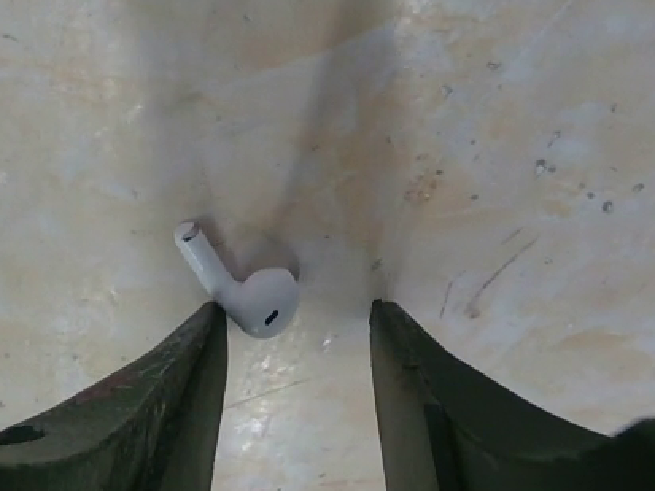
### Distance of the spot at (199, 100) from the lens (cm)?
11.8 cm

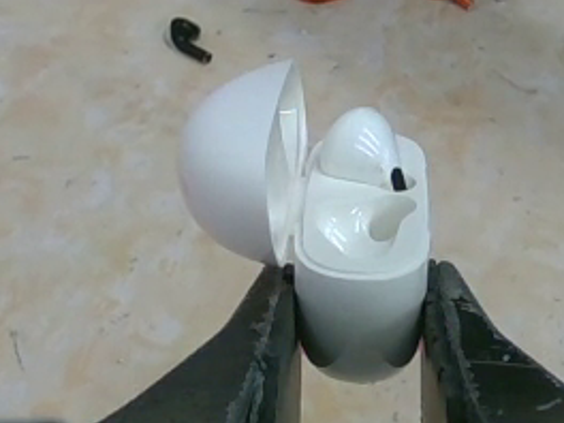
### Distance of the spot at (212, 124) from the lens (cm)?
12.5 cm

